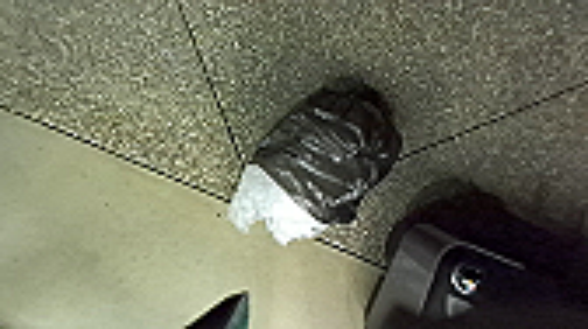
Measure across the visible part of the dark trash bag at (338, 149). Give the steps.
Physical size ~ 23.5 cm
Edges: (295, 109), (375, 183)
Size in the image = sqrt((375 - 295)**2 + (183 - 109)**2) = 109 px
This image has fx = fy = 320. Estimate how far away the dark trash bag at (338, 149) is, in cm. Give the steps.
Distance from the camera = focal length * physical size / size in the image = 320 * 23.5 / 109 = 69.0 cm
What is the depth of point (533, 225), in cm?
85.4
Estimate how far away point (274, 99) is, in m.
0.856
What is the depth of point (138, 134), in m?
0.873
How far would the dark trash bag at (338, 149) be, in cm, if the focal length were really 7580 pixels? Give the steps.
Distance from the camera = focal length * physical size / size in the image = 7580 * 23.5 / 109 = 1634.2 cm
